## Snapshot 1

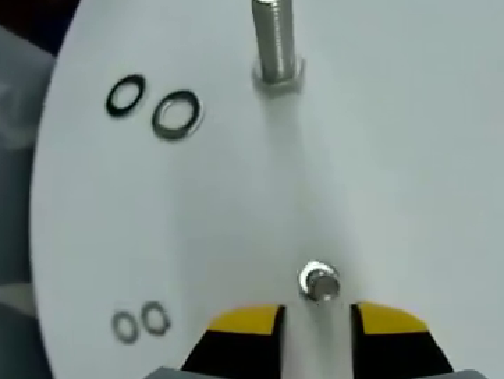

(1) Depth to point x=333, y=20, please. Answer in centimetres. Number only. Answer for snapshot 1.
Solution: 18.4
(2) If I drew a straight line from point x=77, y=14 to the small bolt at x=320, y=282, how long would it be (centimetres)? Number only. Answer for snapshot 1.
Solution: 36.4
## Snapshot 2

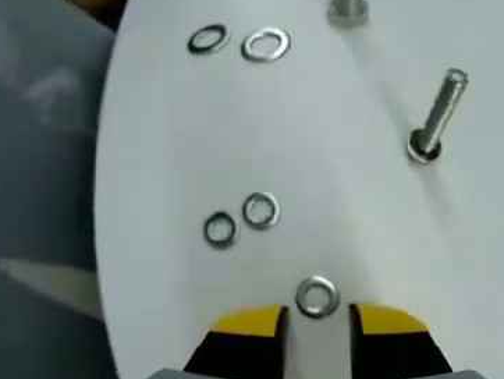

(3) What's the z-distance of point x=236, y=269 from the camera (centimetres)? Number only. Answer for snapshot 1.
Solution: 14.8
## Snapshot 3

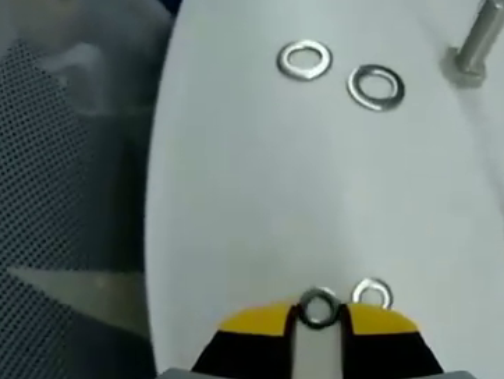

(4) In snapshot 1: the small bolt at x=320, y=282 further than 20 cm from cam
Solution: No.
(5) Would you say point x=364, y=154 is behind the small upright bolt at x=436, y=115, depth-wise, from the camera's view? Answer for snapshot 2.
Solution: Yes.
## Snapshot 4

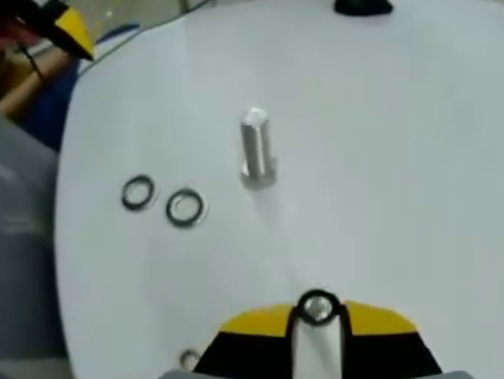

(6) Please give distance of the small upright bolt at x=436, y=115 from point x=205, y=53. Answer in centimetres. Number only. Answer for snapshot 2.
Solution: 16.9
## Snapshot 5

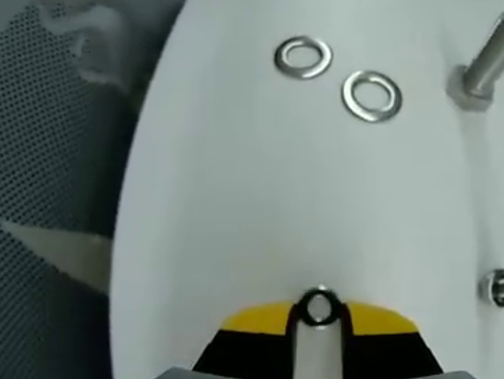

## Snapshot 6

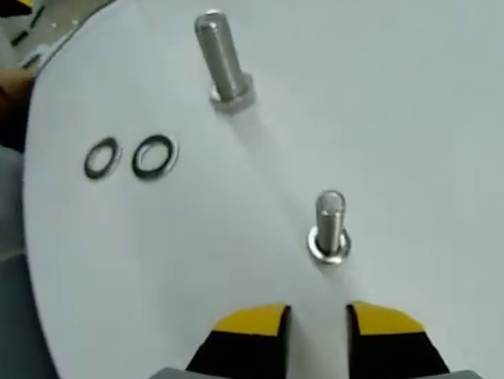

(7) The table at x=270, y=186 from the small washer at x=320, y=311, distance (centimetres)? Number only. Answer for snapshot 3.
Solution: 6.6
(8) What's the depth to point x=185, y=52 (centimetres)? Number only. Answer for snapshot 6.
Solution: 24.2
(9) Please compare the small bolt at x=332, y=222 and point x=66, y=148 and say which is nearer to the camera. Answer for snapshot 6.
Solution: small bolt at x=332, y=222
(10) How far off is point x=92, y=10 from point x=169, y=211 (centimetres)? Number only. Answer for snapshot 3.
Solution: 16.3
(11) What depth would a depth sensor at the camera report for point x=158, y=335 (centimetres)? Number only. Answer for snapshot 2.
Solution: 13.8
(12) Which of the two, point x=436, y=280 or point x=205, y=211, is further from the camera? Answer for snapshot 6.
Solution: point x=205, y=211
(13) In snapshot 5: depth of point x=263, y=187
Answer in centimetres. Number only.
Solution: 14.6
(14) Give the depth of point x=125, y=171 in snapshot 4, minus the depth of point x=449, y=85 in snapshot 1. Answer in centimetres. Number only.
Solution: 11.3
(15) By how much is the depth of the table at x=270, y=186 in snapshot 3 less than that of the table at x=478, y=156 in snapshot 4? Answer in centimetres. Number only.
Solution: 8.9
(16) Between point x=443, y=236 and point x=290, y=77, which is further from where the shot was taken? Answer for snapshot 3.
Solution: point x=290, y=77
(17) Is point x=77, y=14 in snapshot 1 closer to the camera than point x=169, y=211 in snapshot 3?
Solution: No.
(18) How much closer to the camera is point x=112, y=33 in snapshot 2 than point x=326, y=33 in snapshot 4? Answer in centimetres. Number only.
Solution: 10.3
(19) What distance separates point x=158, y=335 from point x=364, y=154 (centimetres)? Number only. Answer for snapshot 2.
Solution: 14.6
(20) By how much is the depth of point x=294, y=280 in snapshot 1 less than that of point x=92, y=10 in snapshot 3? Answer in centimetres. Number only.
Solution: 2.8
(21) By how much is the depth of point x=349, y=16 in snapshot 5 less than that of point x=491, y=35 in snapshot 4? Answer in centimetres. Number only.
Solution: 20.5
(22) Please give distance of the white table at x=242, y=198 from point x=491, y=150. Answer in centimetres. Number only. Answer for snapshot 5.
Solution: 14.6
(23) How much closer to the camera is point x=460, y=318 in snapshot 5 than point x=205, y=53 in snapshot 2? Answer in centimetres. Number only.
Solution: 10.0
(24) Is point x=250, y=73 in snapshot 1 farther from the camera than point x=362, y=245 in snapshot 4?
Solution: No.
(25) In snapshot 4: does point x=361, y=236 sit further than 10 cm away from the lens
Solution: Yes.
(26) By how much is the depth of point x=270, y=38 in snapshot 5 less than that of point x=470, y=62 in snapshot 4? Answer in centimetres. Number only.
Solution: 14.8
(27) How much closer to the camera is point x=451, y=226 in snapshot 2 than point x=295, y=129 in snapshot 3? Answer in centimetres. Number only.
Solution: 4.0
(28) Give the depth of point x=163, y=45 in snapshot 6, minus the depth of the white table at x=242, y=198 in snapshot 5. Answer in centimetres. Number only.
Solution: 11.1
